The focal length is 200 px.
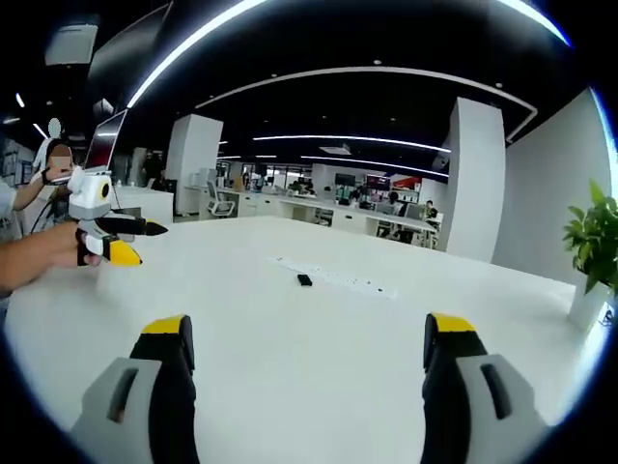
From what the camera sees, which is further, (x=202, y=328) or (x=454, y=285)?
(x=454, y=285)

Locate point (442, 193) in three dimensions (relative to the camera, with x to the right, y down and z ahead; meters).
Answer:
(3.311, -0.895, 4.190)

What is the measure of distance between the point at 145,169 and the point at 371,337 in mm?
5084

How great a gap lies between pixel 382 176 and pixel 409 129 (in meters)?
1.417

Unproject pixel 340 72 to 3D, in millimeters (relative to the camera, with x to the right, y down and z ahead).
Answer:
(443, -2174, 2185)

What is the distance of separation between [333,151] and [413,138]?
1.870 m

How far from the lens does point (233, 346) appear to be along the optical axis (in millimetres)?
179

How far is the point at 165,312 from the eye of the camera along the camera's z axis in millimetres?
196

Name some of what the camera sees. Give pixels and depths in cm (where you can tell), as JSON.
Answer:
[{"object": "plant", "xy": [599, 242]}, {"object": "power strip", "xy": [337, 280], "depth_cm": 38.7}, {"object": "raised laptop", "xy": [100, 142]}]

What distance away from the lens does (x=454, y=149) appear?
1918mm

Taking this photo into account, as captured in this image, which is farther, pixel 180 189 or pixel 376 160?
pixel 376 160

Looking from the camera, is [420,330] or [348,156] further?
[348,156]

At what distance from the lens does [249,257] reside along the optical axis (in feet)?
1.458

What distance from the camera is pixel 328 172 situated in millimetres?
4642

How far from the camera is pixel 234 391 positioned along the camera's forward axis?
12.3cm

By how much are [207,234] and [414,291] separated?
0.573 m

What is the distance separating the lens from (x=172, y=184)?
3.877m

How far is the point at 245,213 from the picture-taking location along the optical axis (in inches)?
116.43
